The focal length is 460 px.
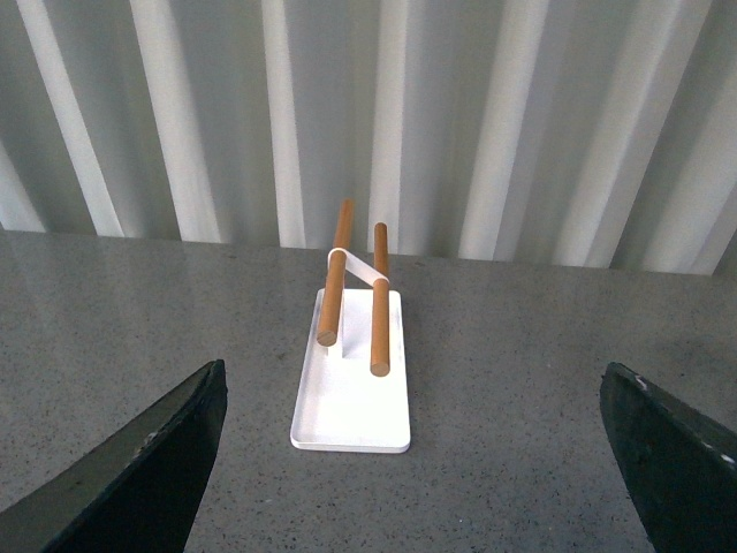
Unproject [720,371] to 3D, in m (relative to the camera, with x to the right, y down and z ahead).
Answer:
(0.403, 0.101, 0.520)

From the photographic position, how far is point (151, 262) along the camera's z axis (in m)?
0.67

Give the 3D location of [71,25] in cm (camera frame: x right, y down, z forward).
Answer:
(-36.8, -32.0, 56.6)

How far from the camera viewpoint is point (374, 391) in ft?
1.52

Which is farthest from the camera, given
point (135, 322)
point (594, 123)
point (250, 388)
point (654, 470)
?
point (594, 123)

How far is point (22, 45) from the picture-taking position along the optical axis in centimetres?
59.8

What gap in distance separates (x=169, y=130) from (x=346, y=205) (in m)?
0.29

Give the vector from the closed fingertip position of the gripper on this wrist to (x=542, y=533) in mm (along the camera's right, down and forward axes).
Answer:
(125, 171, 248)

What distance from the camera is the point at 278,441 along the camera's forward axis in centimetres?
41.1

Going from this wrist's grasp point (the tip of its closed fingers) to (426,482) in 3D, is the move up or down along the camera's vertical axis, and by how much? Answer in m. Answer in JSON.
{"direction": "down", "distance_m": 0.145}

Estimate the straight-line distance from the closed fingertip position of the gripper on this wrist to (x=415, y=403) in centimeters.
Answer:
37.2

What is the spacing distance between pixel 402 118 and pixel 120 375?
44.6 centimetres

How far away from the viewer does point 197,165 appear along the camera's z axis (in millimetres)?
654

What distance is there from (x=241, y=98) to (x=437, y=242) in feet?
1.19

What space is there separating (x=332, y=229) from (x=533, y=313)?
0.33 m

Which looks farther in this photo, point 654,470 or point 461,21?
point 461,21

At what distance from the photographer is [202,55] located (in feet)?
1.93

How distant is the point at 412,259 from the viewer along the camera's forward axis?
711 mm

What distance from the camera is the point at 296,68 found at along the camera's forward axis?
0.57 m

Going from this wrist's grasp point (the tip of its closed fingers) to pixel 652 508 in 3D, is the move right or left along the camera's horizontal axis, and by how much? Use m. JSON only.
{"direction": "right", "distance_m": 0.044}

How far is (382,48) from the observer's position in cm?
56.2

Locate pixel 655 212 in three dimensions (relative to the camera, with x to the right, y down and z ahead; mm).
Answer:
(442, -109, 700)

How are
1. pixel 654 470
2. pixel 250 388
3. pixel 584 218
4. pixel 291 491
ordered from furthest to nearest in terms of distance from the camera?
pixel 584 218, pixel 250 388, pixel 291 491, pixel 654 470

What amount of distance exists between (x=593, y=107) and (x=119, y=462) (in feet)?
2.28

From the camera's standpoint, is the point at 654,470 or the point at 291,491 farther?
the point at 291,491

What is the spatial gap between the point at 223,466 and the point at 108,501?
1.180 ft
